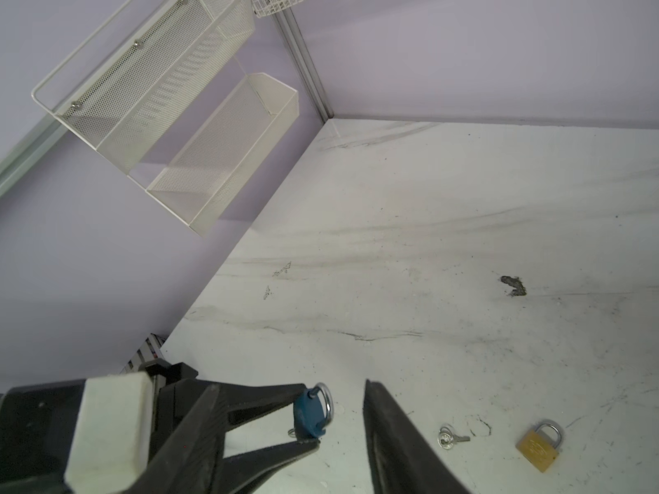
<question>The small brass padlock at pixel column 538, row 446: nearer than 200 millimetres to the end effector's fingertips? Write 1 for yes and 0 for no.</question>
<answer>0</answer>
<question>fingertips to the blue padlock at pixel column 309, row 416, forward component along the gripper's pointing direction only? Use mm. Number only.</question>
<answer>42</answer>
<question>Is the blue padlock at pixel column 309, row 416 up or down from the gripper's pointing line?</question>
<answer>down</answer>
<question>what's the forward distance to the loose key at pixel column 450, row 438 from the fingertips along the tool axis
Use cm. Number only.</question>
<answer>12.1</answer>
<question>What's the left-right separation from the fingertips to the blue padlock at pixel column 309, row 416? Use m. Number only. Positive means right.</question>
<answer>0.012</answer>
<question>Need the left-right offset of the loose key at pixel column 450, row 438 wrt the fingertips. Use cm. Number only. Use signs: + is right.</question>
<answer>18.2</answer>
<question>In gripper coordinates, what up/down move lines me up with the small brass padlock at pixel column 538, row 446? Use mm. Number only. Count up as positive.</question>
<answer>-207</answer>
